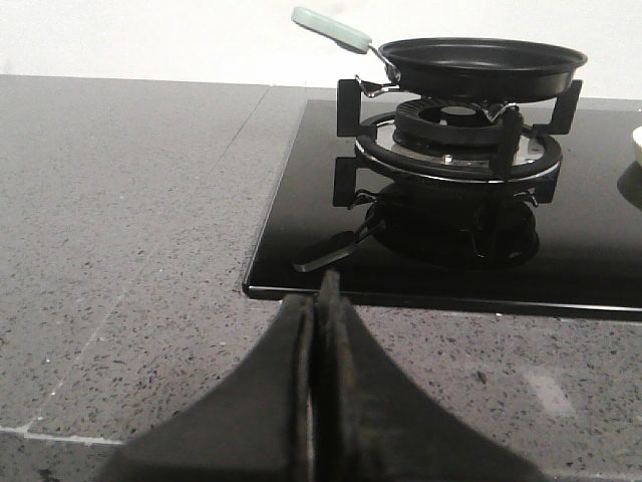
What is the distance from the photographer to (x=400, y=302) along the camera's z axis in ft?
0.801

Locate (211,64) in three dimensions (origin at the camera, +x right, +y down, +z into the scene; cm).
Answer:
(-15.6, -21.7, 69.7)

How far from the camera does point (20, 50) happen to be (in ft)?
2.284

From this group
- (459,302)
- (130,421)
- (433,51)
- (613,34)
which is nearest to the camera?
(130,421)

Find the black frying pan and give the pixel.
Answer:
(476,65)

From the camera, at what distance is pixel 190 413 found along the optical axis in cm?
6.6

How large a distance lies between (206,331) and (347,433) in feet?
0.551

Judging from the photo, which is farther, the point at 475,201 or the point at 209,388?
the point at 475,201

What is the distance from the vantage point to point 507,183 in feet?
1.225

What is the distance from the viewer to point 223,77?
70.5 centimetres

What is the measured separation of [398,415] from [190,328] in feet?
0.571

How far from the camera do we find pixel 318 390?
0.103 metres

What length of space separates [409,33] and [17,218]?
1.744 feet

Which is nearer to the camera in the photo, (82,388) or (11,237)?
(82,388)

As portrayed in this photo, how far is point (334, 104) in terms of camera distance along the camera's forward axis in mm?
598

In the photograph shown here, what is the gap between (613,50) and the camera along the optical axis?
665mm

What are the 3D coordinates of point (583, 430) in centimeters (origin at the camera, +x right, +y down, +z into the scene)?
(9.5, 7.7, 18.1)

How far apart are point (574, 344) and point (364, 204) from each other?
159mm
